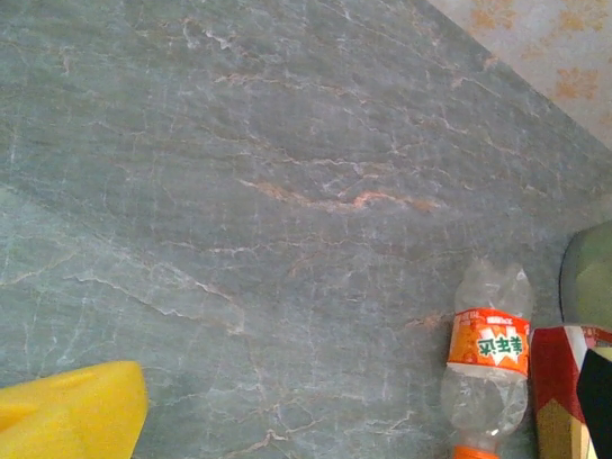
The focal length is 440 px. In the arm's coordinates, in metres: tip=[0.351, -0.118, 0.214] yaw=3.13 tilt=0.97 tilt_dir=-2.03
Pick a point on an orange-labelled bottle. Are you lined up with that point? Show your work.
Orange-labelled bottle: pixel (487, 372)
Going straight down, the gripper lands at: (175, 384)
Gap right in the picture ≈ 0.198 m
Gap up in the picture ≈ 0.007 m
Picture right, in the arm's axes = (cos(yaw), sin(yaw)) = (cos(3.13), sin(3.13)) = (-1.000, 0.012)
Picture up, in the arm's axes = (-sin(yaw), cos(yaw)) = (-0.012, -1.000)
Move = gap right * picture right + gap up * picture up = 0.198 * (-1.000, 0.012) + 0.007 * (-0.012, -1.000) = (-0.198, -0.005) m
New position = tip + move = (0.351, -0.118) + (-0.198, -0.005) = (0.153, -0.123) m
Distance to move = sqrt((-0.198)^2 + (-0.005)^2) = 0.198 m
Lined up (within 0.02 m)? 0.198 >= 0.02, so no
